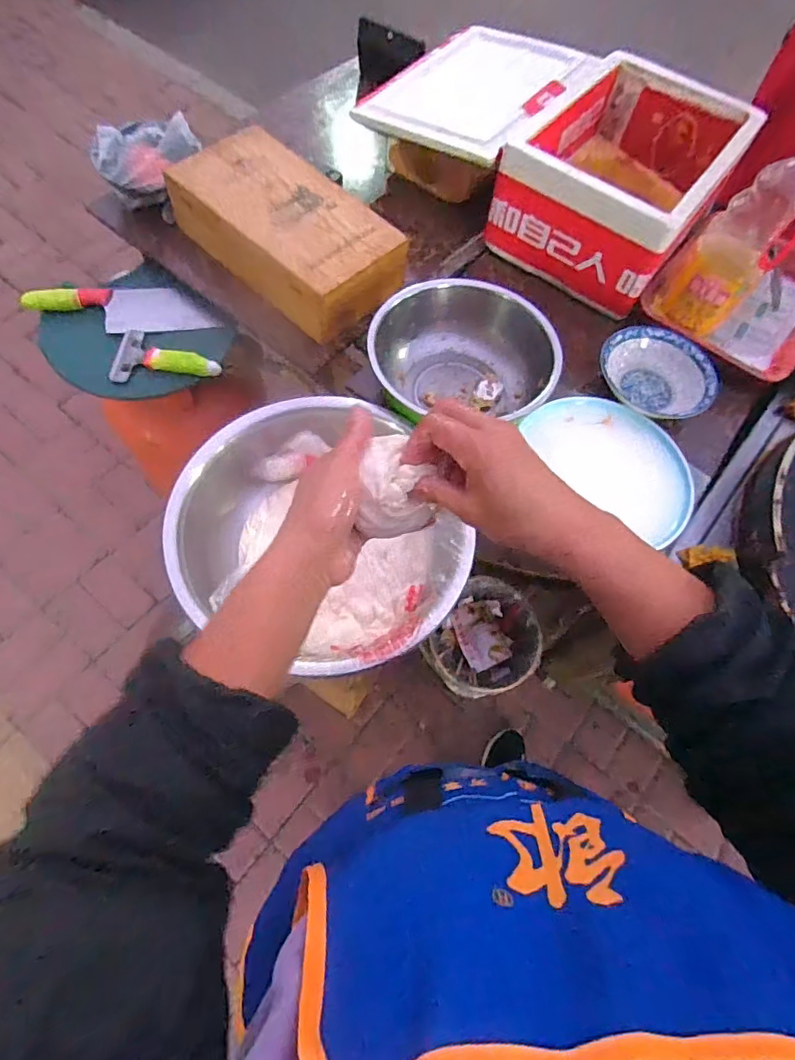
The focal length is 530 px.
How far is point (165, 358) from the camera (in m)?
0.827
